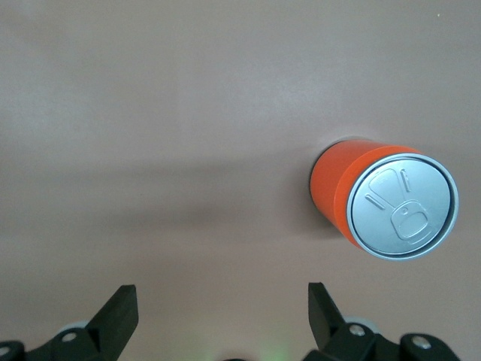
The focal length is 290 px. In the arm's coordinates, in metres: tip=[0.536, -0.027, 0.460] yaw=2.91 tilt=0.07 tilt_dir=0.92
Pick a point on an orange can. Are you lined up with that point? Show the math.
Orange can: pixel (388, 195)
Where the gripper would land: (241, 170)
Gap right in the image: about 0.219 m
Gap up in the image: about -0.012 m
Image right, in the arm's axes = (cos(yaw), sin(yaw)) = (cos(2.91), sin(2.91)) = (-0.973, 0.230)
Image up, in the arm's axes = (-sin(yaw), cos(yaw)) = (-0.230, -0.973)
Move = gap right * image right + gap up * image up = 0.219 * (-0.973, 0.230) + (-0.012) * (-0.230, -0.973) = (-0.210, 0.062) m
New position = tip + move = (0.536, -0.027) + (-0.210, 0.062) = (0.326, 0.035) m
Distance to move = sqrt((-0.210)^2 + 0.062^2) = 0.219 m
Lined up (within 0.02 m)? 0.219 >= 0.02, so no
